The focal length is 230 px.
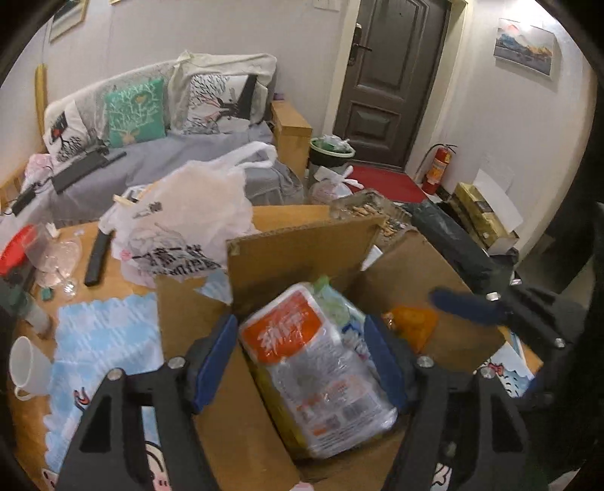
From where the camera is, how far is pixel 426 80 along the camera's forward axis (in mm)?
1388

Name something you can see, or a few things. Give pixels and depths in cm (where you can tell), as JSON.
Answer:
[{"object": "orange-white snack pack", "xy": [313, 362], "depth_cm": 14.8}, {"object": "table", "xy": [89, 234]}, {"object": "cardboard box", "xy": [302, 249], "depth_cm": 17.0}]

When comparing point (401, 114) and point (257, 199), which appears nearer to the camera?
point (257, 199)

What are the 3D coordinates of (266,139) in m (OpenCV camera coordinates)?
(-0.172, -0.574, 1.030)

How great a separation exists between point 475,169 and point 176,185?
2.027 metres

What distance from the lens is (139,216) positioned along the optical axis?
8.43 inches

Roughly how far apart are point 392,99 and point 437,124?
0.460 m

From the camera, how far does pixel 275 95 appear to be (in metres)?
1.212

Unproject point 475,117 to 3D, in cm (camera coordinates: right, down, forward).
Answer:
(141.4, -112.6, 122.1)

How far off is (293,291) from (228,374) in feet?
0.247

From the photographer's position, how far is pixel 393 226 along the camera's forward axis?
1.588 ft

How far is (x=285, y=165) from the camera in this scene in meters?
0.889

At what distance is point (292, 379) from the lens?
0.493ft

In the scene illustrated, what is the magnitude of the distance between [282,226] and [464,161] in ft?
6.213

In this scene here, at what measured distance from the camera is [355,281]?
241mm

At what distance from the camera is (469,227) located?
1.249 feet

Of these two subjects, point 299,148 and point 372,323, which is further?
point 299,148

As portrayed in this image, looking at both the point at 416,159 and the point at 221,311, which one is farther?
the point at 416,159
